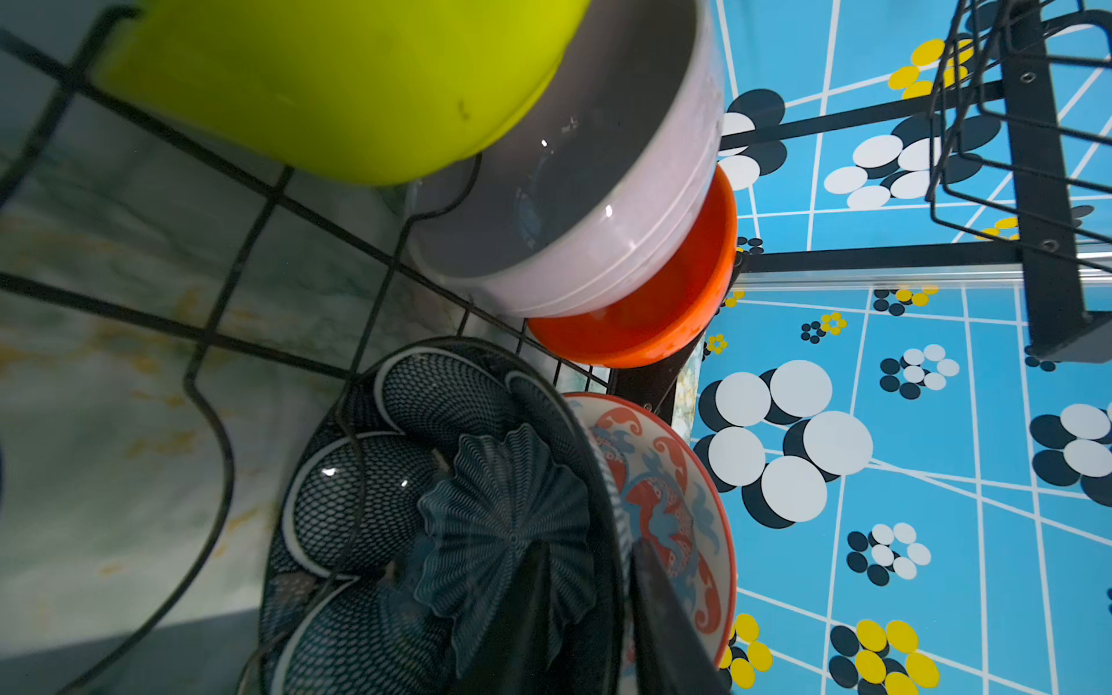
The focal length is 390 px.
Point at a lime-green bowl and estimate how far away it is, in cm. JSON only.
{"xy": [361, 79], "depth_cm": 6.3}
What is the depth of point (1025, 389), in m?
0.432
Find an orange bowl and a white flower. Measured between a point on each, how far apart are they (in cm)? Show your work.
Orange bowl: pixel (661, 313), depth ≈ 16.4 cm
White flower: pixel (800, 443), depth ≈ 51.9 cm
Difference across the image ≈ 29.5 cm
Depth difference = 51.9 - 16.4 = 35.5 cm
Straight-line distance = sqrt(difference across the image^2 + depth difference^2) = sqrt(29.5^2 + 35.5^2) = 46.2 cm
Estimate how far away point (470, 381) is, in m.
0.129
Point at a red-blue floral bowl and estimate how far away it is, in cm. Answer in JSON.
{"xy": [667, 500], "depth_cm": 17.5}
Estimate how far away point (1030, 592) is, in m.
0.380
